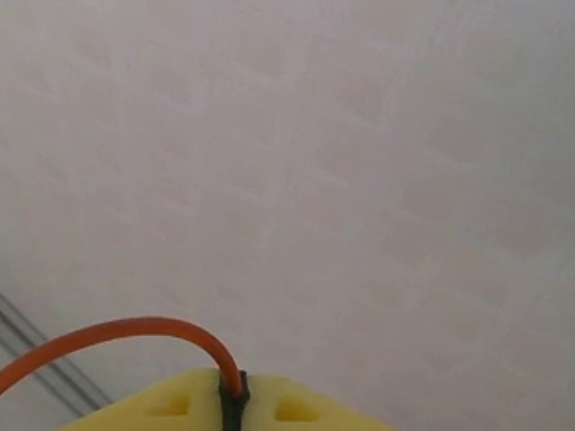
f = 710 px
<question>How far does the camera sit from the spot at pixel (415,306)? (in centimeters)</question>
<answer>I'd say 43.6 centimeters.</answer>
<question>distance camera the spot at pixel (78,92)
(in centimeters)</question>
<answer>Roughly 40.2 centimeters from the viewpoint.</answer>
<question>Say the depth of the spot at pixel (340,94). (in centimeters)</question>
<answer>Somewhere near 32.5 centimeters.</answer>
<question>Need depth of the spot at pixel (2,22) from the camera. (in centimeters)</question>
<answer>37.9 centimeters.</answer>
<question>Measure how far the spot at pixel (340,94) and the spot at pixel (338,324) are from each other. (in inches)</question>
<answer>Estimated: 8.1 inches.</answer>
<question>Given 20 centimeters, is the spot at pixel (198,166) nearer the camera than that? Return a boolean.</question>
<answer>false</answer>
